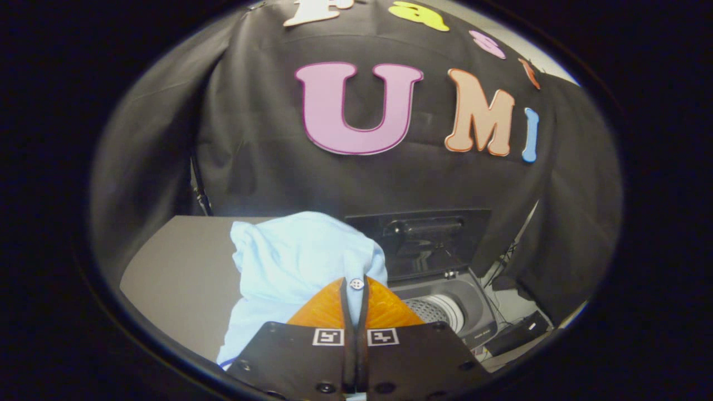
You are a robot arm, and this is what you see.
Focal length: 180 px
### What depth would a depth sensor at the camera report for point (330, 137)? Answer in a sentence.
From the lens, point (330, 137) is about 42.0 centimetres away.

### Relative to the camera, is the dark lid at (423, 239) nearer than point (322, 187)?
yep

### What is the depth value of point (216, 183)? Answer in a sentence.
The camera sees point (216, 183) at a depth of 40.4 centimetres.

### How far do you reckon the washing machine at (468, 312) is from the dark lid at (423, 239)? Answer in a sentence.
The Euclidean distance from the washing machine at (468, 312) to the dark lid at (423, 239) measures 30.2 centimetres.

